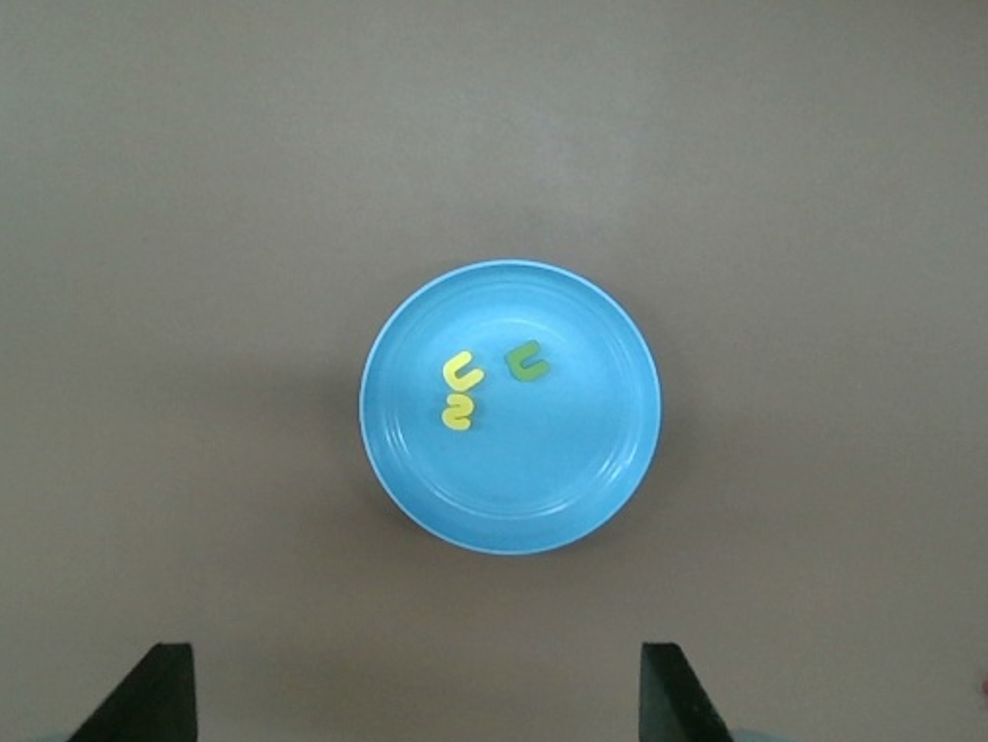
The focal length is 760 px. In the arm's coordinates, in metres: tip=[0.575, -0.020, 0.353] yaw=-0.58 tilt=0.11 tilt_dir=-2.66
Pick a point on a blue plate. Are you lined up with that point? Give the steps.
Blue plate: pixel (578, 481)
Going straight down, the gripper lands at: (478, 369)
Gap right in the image ≈ 0.067 m
Gap up in the image ≈ -0.079 m
Image right, in the arm's axes = (cos(yaw), sin(yaw)) = (cos(-0.58), sin(-0.58)) = (0.836, -0.548)
Image up, in the arm's axes = (-sin(yaw), cos(yaw)) = (0.548, 0.836)
Move = gap right × image right + gap up × image up = 0.067 × (0.836, -0.548) + (-0.079) × (0.548, 0.836) = (0.013, -0.103) m
Goal = tip + move = (0.575, -0.020) + (0.013, -0.103) = (0.588, -0.123) m
Length of the move = √(0.013² + (-0.103)²) = 0.104 m
Lined up (within 0.02 m)? 0.104 ≥ 0.02, so no
